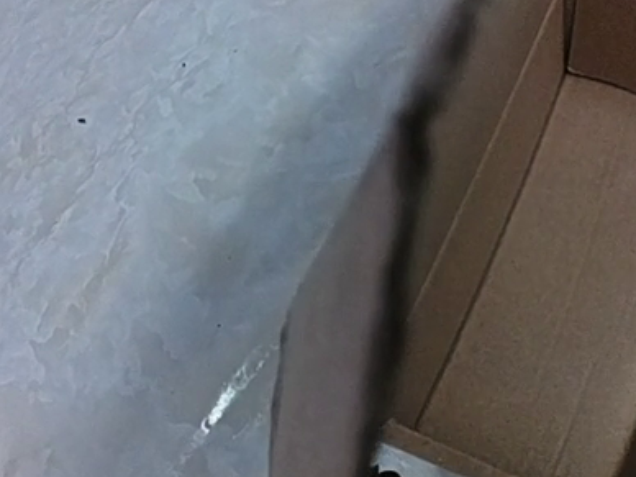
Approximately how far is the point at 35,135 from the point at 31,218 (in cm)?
6.1

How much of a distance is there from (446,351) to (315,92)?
139mm

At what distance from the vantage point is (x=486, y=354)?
19.1cm

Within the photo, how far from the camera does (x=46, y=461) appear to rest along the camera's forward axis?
0.220 metres

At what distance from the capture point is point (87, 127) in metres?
0.301

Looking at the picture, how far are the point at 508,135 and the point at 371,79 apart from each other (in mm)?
90

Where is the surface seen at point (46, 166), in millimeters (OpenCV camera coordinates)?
(-151, -38, 296)

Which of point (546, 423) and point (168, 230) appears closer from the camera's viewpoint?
point (546, 423)

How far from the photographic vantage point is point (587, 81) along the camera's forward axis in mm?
229

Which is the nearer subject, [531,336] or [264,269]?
[531,336]

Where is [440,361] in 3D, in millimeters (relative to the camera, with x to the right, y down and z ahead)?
(41, 42, 190)

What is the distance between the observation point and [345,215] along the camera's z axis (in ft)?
0.769

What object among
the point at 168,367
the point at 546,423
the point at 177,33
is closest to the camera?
the point at 546,423

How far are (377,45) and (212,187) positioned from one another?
0.106m

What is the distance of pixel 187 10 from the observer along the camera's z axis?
0.324 meters

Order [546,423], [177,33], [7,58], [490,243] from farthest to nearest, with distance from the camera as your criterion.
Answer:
[7,58] > [177,33] > [490,243] > [546,423]

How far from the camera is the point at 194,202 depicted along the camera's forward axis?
0.846 feet

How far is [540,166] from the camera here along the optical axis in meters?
0.217

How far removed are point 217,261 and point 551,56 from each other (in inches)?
6.37

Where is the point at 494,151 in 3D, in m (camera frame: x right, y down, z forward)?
(0.059, -0.029, 0.186)

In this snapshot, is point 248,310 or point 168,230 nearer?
point 248,310

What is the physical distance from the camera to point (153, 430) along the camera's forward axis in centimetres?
21.5

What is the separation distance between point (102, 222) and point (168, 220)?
0.038m
